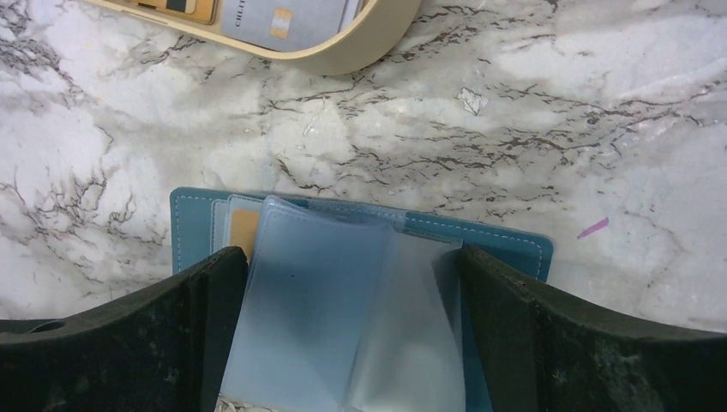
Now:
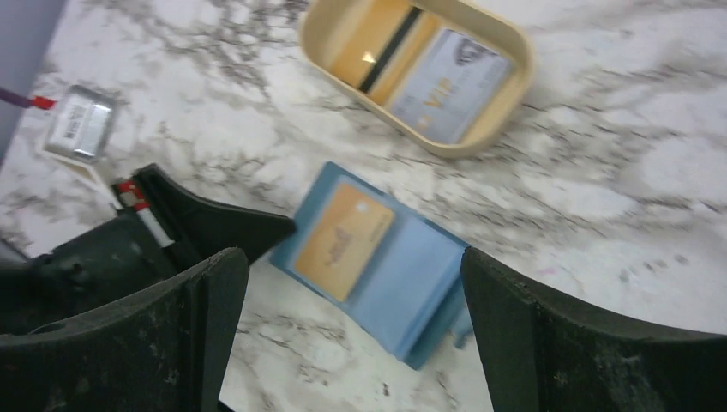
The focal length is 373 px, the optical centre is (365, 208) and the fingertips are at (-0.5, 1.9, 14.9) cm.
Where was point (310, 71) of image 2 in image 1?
[102, 12]
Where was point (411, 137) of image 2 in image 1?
[278, 61]
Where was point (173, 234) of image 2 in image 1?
out of view
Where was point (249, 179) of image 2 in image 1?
[97, 214]
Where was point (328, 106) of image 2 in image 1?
[148, 59]
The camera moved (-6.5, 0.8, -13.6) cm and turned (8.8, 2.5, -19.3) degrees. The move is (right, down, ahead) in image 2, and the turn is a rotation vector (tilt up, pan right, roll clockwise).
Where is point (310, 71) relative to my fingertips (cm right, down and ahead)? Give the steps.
Match in image 1: (102, 12)
Lens distortion: small
With the camera's turn undone = (102, 12) rotated by (-8.8, -2.5, 19.3) degrees = (167, 3)
Parallax in x = 167 - 310 = -143 px
Pixels from centre = 167 - 365 = -198 px
Depth = (focal length * move right - pixels from centre * move ahead) / parallax = (373 * (-6.5) - (-198) * (-13.6)) / (-143) = (-2424.5 - 2692.8) / (-143) = -5117.3 / (-143) = 35.8 cm
Right of the camera = (x - centre x) * depth / focal length = (310 - 365) * 35.8 / 373 = -5.3 cm
Down from the camera = (y - centre y) * depth / focal length = (71 - 208) * 35.8 / 373 = -13.1 cm
Offset = (right, down, depth) - fingertips = (-5.3, -13.1, 35.8) - (-0.5, 1.9, 14.9) = (-4.8, -15.0, 20.9) cm
Would the fingertips close on that exact spot? no
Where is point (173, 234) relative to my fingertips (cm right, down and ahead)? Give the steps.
Match in image 1: out of view, so can't triangulate
Estimated depth ~ 24.8 cm
Right of the camera ~ -12.9 cm
Down from the camera ~ 1.8 cm
Offset = (right, down, depth) - fingertips = (-12.9, 1.8, 24.8) - (-0.5, 1.9, 14.9) = (-12.4, -0.1, 9.9) cm
Would the fingertips close on that exact spot? no
